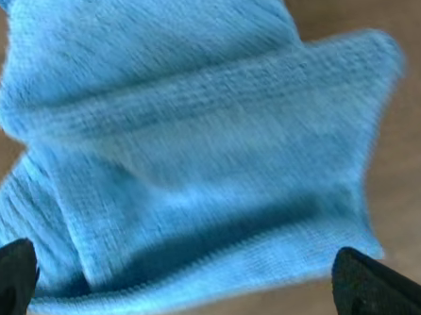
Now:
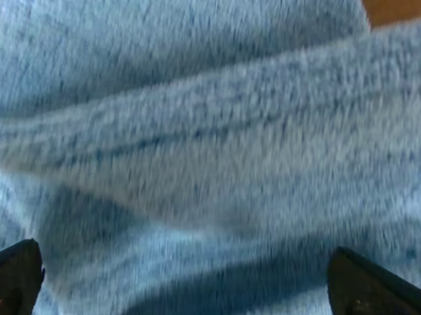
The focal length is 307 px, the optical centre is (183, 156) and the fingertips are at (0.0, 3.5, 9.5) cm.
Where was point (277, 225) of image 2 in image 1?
[242, 191]
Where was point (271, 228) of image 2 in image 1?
[238, 193]
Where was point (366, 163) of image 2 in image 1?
[301, 142]
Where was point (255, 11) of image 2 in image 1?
[217, 36]
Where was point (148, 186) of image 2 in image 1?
[147, 156]
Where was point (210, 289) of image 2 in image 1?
[194, 245]
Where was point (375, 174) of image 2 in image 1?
[309, 150]
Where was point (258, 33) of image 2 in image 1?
[219, 50]
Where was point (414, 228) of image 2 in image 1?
[344, 194]
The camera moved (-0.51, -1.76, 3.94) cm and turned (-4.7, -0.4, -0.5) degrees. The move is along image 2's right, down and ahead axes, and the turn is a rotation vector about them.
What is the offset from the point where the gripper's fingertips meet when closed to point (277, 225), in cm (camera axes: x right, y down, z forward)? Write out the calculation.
In image 1: (242, 191)
Lens distortion: small
Without the rotation = (242, 191) rotated by (4.7, 0.4, 0.5) degrees = (244, 166)
Disparity in y = 166 − 225 = -59 px
Pixels from centre = 166 − 156 = 10 px
Depth = (focal length × move down − pixels from centre × move ahead) / disparity = (307 × (-1.76) − 10 × 3.94) / (-59) = (-540.32 − 39.4) / (-59) = -579.72 / (-59) = 9.8 cm
Right of the camera = (x − centre x) × depth / focal length = (277 − 183) × 9.8 / 307 = 3.0 cm
Down from the camera = (y − centre y) × depth / focal length = (225 − 156) × 9.8 / 307 = 2.2 cm
From the fingertips = (right, down, depth) − fingertips = (3.0, 2.2, 9.8) − (0.0, 3.5, 9.5) = (3.0, -1.3, 0.3) cm
Would closing now pinch that exact spot? maybe
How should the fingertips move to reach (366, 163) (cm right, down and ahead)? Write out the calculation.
In image 1: (301, 142)
Lens distortion: small
Without the rotation = (301, 142) rotated by (4.7, 0.4, 0.5) degrees = (305, 118)
Disparity in x = 305 − 366 = -61 px
Pixels from centre = 305 − 183 = 122 px
Depth = (focal length × move right − pixels from centre × move ahead) / disparity = (307 × (-0.51) − 122 × 3.94) / (-61) = (-156.57 − 480.68) / (-61) = -637.25 / (-61) = 10.4 cm
Right of the camera = (x − centre x) × depth / focal length = (366 − 183) × 10.4 / 307 = 6.2 cm
Down from the camera = (y − centre y) × depth / focal length = (163 − 156) × 10.4 / 307 = 0.2 cm
From the fingertips = (right, down, depth) − fingertips = (6.2, 0.2, 10.4) − (0.0, 3.5, 9.5) = (6.2, -3.3, 0.9) cm
Would closing now pinch that exact spot? no
